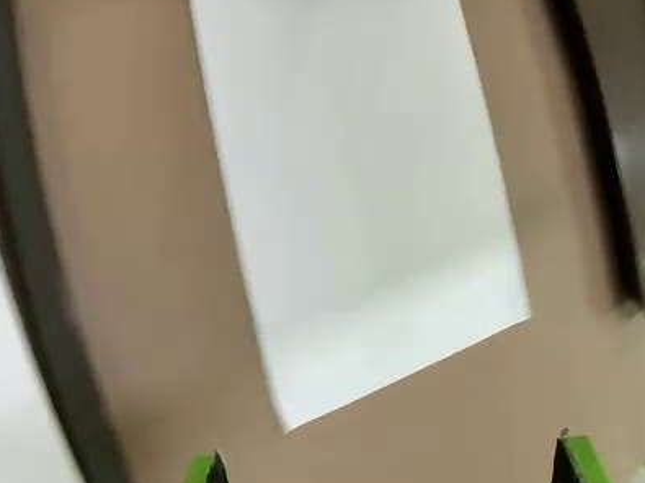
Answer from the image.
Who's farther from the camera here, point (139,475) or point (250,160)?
point (250,160)
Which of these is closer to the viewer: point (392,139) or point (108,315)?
point (108,315)
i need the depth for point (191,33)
28.7 centimetres
